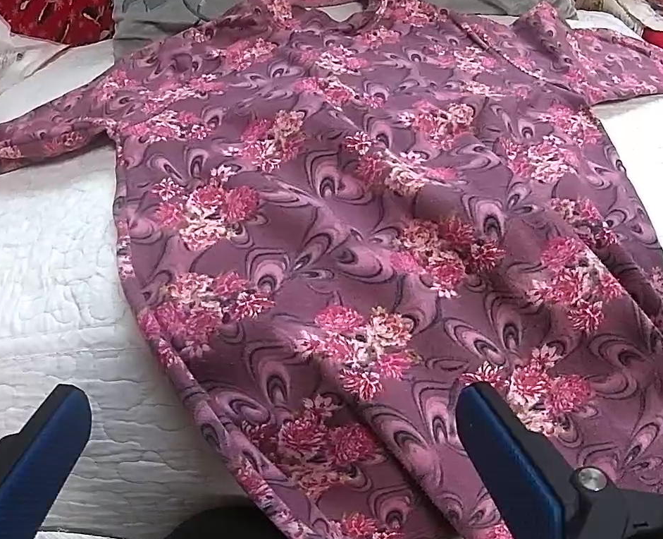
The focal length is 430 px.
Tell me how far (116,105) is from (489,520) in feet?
1.267

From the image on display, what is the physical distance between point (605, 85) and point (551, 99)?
3.81 inches

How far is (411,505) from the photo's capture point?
7.02 inches

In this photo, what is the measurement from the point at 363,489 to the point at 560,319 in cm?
12.9

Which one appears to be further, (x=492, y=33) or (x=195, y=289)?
(x=492, y=33)

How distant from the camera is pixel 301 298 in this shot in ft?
0.712

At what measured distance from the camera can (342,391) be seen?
0.190m

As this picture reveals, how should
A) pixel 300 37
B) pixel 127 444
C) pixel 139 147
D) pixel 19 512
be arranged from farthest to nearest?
pixel 300 37 > pixel 139 147 > pixel 127 444 > pixel 19 512

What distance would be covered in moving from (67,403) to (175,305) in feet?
0.426

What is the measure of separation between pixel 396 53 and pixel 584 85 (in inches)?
7.01

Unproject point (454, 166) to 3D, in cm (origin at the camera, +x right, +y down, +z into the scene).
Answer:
(7.5, -6.1, 24.9)

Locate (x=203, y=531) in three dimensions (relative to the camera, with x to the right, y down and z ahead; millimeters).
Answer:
(-57, 125, 172)

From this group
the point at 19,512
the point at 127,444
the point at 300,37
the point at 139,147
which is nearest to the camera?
the point at 19,512

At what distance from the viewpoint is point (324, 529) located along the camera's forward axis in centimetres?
16.7

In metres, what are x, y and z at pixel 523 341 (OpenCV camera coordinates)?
(0.101, 0.037, 0.210)

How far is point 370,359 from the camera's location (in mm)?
199

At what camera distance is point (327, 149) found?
0.822ft

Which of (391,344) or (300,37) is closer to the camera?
(391,344)

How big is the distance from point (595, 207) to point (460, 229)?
0.092 metres

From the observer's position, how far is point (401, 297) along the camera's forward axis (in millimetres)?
218

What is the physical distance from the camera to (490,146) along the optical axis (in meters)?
0.254

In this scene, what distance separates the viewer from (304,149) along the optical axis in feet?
0.833
